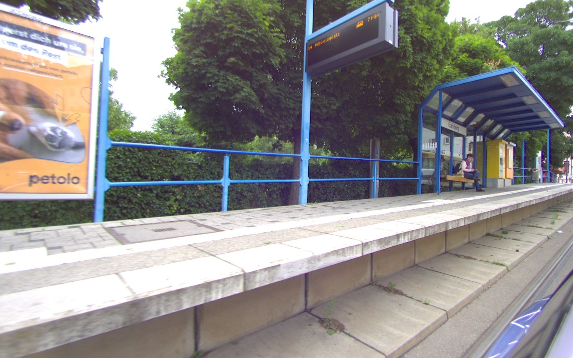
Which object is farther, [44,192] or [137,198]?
[137,198]

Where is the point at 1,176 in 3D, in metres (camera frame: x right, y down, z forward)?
(-2.75, 0.01, 2.90)

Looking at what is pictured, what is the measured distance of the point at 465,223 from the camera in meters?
5.88

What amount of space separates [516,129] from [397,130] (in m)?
8.61

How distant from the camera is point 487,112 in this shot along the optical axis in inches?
447

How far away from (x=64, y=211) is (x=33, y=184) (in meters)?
3.02

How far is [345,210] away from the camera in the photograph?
4538 millimetres

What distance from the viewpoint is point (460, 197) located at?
22.3 ft

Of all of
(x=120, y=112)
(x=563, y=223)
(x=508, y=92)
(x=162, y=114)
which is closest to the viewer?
(x=563, y=223)

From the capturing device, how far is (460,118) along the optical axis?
10644 mm

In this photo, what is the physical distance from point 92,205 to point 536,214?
12953 mm

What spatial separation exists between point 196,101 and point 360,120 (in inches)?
192

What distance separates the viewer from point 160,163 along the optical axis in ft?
21.5

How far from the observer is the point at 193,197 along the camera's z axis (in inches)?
282

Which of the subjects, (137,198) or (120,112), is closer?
(137,198)

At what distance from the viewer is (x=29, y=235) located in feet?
17.5

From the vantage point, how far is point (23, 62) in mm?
3014

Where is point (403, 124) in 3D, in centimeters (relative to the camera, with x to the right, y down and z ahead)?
(364, -148, 891)

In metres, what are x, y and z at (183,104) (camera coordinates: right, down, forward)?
(-2.11, -1.46, 6.33)

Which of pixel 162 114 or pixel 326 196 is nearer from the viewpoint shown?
pixel 326 196

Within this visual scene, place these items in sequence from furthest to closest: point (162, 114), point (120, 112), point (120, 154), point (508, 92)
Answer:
point (120, 112), point (162, 114), point (508, 92), point (120, 154)

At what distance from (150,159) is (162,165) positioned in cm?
28

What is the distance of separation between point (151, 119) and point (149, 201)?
702 cm
